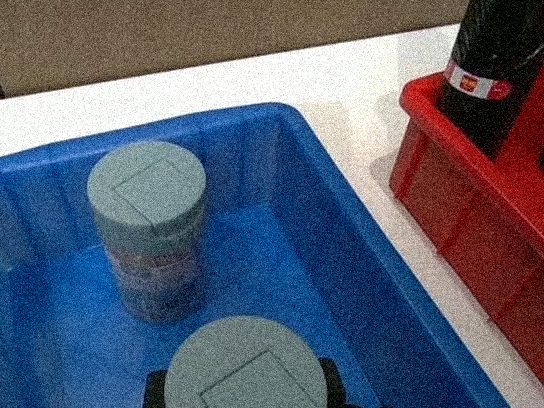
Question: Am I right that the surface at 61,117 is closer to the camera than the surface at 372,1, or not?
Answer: Yes.

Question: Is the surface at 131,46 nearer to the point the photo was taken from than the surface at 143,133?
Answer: No.

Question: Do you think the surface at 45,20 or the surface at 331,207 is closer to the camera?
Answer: The surface at 331,207.

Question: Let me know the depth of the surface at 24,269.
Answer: 25.2 cm.

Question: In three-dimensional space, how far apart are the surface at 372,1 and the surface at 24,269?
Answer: 35.4 cm.

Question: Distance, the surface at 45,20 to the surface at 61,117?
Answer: 6.8 cm.

